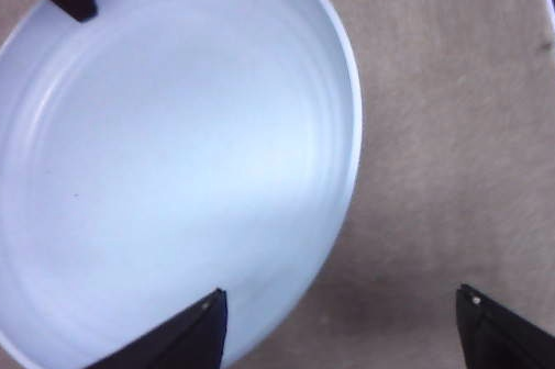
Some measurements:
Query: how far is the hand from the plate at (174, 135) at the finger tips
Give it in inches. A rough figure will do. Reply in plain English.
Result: Approximately 6 inches.
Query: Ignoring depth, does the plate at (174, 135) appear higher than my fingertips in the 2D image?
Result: Yes.
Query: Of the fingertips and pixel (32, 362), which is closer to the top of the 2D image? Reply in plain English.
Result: The fingertips are nearer the top of the 2D image than pixel (32, 362).
